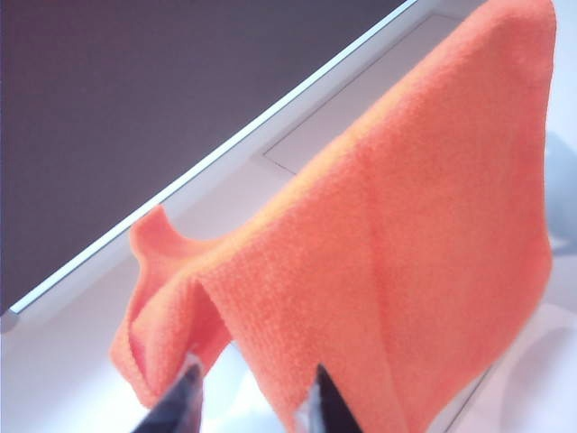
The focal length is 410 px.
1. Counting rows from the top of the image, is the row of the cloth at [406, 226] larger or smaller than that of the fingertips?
smaller
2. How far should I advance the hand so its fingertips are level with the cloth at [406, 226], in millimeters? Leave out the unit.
104
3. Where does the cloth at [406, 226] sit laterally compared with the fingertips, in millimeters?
61 to the right
